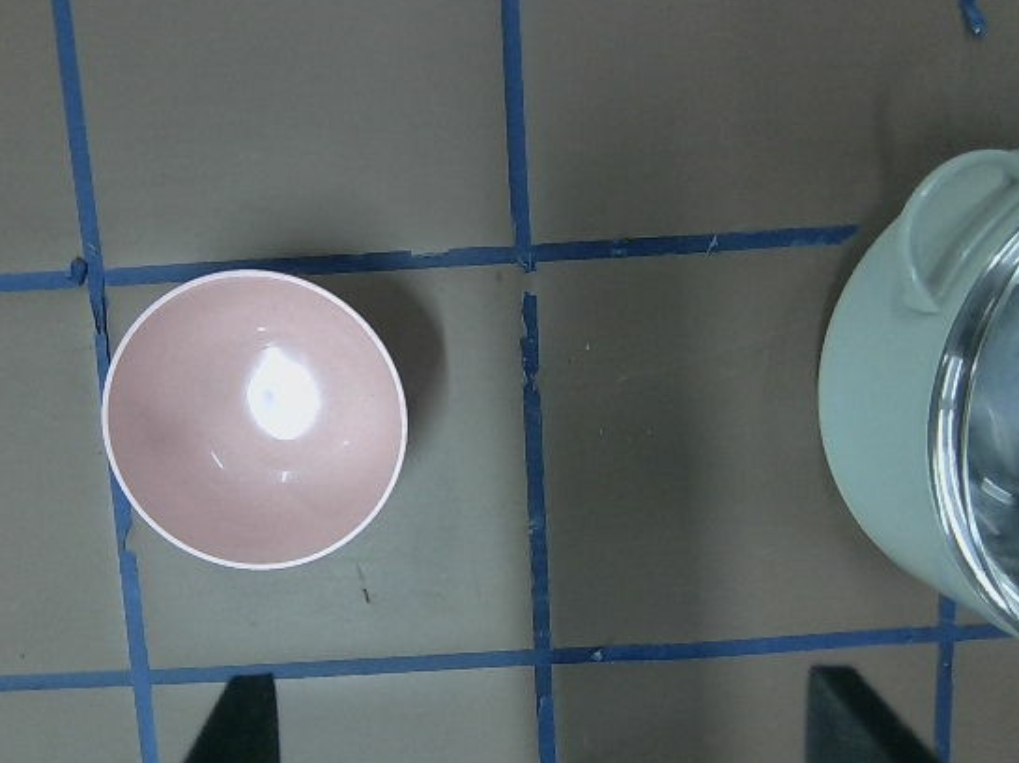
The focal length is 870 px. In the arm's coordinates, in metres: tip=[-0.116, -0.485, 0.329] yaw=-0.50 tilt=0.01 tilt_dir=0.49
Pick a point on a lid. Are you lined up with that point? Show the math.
Lid: at (997, 408)
Spot straight below the gripper: (490, 424)
Error right in the image ≈ 0.262 m
Error up in the image ≈ 0.009 m
Image right, in the arm's axes = (cos(yaw), sin(yaw)) = (cos(-0.50), sin(-0.50)) = (0.878, -0.479)
Image up, in the arm's axes = (-sin(yaw), cos(yaw)) = (0.479, 0.878)
Move = error right × image right + error up × image up = 0.262 × (0.878, -0.479) + 0.009 × (0.479, 0.878) = (0.234, -0.118) m
Goal = tip + move = (-0.116, -0.485) + (0.234, -0.118) = (0.118, -0.603) m
Length of the move = √(0.234² + (-0.118)²) = 0.262 m
Lined up (within 0.02 m)? 0.262 ≥ 0.02, so no
